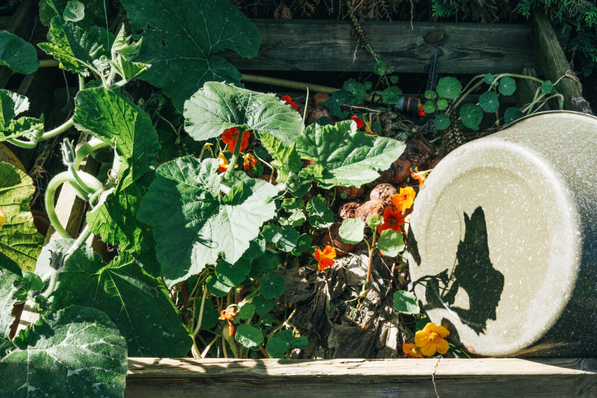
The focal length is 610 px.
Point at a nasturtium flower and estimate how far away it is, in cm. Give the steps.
Pixel: (431, 340)
Endpoints: (414, 339), (447, 342)
Size in the image = sqrt((447 - 414)^2 + (342 - 339)^2) = 33 px
Real size ≈ 5.3 cm
Distance from the camera = focal length * real size / size in the image = 610 * 5.3 / 33 = 98.0 cm
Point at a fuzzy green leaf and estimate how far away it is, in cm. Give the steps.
Pixel: (345, 154)
Endpoints: (297, 151), (397, 156)
Size in the image = sqrt((397 - 297)^2 + (156 - 151)^2) = 100 px
Real size ≈ 16.2 cm
Distance from the camera = focal length * real size / size in the image = 610 * 16.2 / 100 = 98.8 cm
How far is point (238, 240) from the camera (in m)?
0.886
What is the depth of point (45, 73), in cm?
131.9
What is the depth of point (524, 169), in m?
0.901
